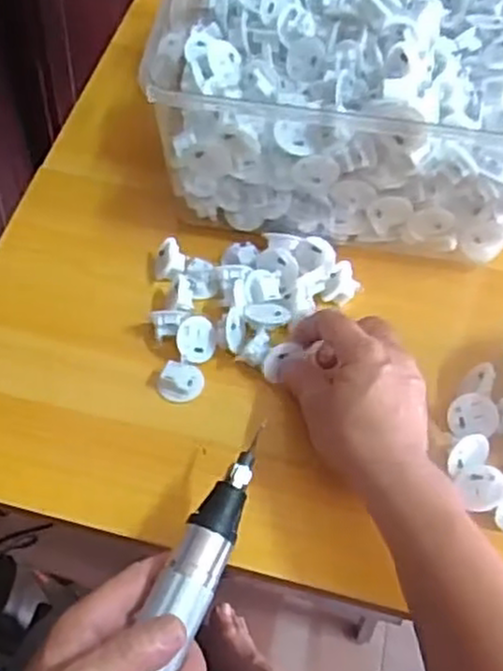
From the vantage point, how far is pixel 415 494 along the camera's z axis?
40.6 cm

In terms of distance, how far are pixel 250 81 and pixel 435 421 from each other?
285 mm

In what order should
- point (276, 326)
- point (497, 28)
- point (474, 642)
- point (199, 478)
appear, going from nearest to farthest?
point (474, 642), point (199, 478), point (276, 326), point (497, 28)

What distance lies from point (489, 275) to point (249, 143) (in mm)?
241

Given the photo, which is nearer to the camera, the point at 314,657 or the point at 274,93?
the point at 274,93

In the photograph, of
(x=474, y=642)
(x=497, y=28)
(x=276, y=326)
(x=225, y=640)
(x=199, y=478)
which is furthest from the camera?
(x=225, y=640)

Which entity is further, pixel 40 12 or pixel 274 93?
pixel 40 12

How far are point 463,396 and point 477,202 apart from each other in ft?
0.46

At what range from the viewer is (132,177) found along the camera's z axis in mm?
639

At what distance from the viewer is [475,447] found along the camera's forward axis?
504 mm

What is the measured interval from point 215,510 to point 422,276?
0.28 metres

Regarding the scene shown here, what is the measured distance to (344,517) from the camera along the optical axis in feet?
1.56

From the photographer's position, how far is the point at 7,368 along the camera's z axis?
20.79 inches

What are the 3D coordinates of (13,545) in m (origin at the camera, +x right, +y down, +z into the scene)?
(-0.303, 0.268, 0.912)

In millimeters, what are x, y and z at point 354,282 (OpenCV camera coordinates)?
(77, -38, 574)

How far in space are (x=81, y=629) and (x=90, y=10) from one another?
803 millimetres

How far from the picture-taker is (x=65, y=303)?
0.56 meters

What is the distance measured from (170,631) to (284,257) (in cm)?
30.3

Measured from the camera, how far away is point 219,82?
0.57 metres

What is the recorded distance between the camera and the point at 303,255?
0.58 m

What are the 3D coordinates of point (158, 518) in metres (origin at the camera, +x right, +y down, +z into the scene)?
(-0.060, 0.120, 0.474)

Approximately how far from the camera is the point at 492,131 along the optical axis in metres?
0.55

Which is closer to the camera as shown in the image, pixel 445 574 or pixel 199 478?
pixel 445 574
